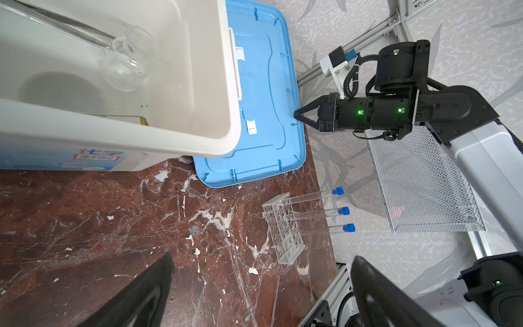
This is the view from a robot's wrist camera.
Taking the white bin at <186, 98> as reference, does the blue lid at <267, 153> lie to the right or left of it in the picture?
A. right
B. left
A
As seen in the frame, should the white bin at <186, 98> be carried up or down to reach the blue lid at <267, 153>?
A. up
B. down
B
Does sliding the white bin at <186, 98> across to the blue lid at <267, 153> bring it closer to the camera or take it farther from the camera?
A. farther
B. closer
A
